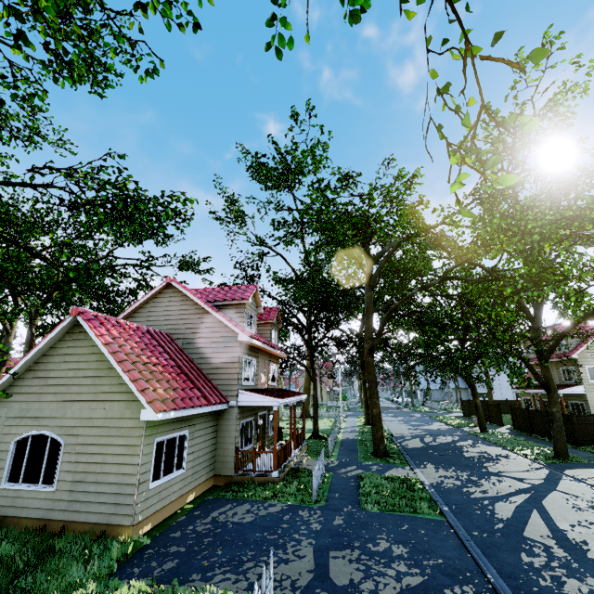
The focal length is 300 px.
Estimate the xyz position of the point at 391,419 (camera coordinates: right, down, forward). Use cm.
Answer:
(1235, 1600, 3894)

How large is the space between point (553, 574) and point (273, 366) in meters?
15.4

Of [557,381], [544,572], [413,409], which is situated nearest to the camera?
[544,572]

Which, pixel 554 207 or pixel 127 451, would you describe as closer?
pixel 554 207

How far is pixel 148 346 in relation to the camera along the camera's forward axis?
39.1 ft

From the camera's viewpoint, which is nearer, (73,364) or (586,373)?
(73,364)

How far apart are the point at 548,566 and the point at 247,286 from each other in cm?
1478

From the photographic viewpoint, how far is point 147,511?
8.73 metres

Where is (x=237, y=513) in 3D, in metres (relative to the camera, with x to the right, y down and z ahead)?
(-1.97, 7.13, 9.77)

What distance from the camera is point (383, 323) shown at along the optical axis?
19.0 meters

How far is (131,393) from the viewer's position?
9305mm

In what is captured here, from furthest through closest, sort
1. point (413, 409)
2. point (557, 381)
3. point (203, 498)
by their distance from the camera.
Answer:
point (413, 409), point (557, 381), point (203, 498)

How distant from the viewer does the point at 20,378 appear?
1021 centimetres

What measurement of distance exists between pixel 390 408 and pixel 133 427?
54.8m

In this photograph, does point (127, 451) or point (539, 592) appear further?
point (127, 451)

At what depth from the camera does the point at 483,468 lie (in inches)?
615

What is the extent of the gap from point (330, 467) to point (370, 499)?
4931 millimetres

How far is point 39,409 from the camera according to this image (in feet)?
31.9

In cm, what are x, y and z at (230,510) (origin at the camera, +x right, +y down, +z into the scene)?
(-223, 719, 998)

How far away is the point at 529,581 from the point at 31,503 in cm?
1334

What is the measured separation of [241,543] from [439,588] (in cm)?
480

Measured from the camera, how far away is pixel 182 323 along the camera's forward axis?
15.2 meters

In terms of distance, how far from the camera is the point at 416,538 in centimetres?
840
